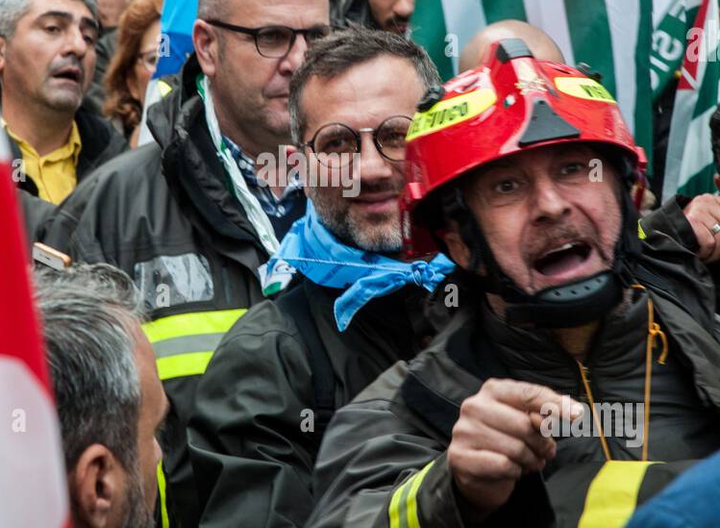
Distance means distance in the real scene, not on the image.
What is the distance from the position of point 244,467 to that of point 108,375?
713mm

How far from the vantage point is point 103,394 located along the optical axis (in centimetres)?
267

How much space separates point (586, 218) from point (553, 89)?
256mm

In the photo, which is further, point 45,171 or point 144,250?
point 45,171

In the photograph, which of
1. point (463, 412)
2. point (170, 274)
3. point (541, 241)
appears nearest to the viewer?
point (463, 412)

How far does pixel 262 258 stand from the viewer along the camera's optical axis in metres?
4.43

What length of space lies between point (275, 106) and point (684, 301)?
1.83 meters

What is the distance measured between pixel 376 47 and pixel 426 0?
43.2 inches

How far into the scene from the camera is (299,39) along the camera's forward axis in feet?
16.2

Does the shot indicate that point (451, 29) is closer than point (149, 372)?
No

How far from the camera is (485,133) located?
123 inches

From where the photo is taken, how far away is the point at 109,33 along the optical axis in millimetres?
8110

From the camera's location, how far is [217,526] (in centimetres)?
330

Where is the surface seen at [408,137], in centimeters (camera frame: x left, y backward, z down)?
(-9, -325, -25)

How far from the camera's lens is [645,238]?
3449mm

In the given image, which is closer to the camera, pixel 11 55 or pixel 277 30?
pixel 277 30

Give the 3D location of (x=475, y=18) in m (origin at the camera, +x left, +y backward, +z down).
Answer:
(-0.35, -5.01, -0.73)

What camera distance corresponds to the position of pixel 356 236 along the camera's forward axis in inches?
149

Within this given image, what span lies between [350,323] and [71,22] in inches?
117

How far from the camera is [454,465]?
258 cm

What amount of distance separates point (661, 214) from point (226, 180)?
46.4 inches

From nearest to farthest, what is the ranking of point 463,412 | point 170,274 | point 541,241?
1. point 463,412
2. point 541,241
3. point 170,274

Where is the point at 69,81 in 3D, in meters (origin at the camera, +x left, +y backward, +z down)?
(1.05, -6.01, -0.66)
